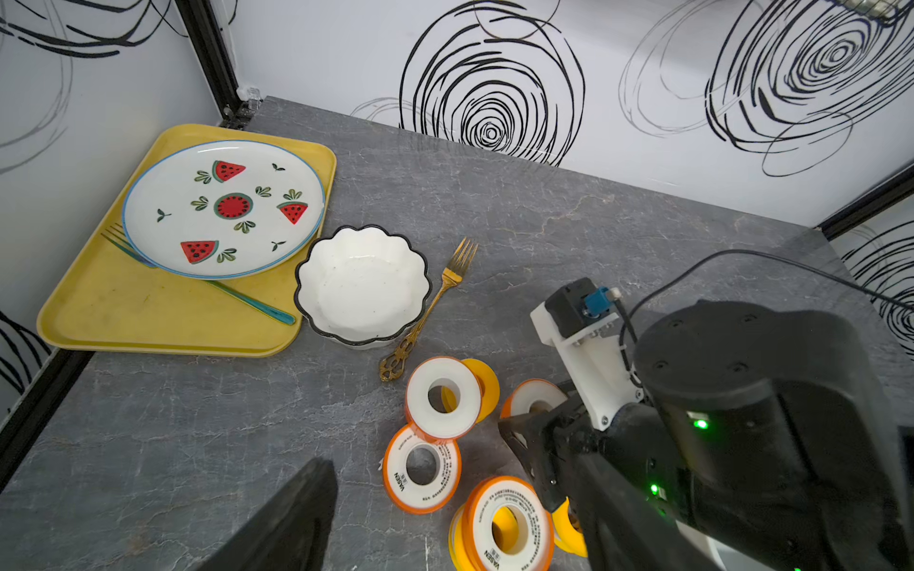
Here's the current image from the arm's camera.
Measured at the fingertips, my distance to the scalloped bowl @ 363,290 is 11.9 inches.
Measured at the fingertips, my distance to the gold fork @ 392,365 is 10.2 inches.
Measured at the fingertips, my distance to the yellow tray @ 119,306 is 15.8 inches.
Measured at the fingertips, my distance to the orange-flanged sealing tape spool @ 417,498 is 8.4 inches.
